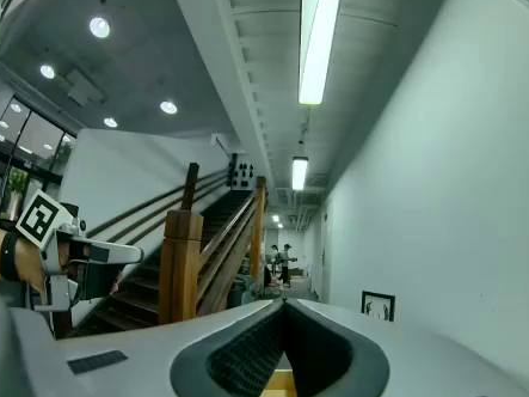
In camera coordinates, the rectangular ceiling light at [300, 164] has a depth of two hundred forty-four centimetres.
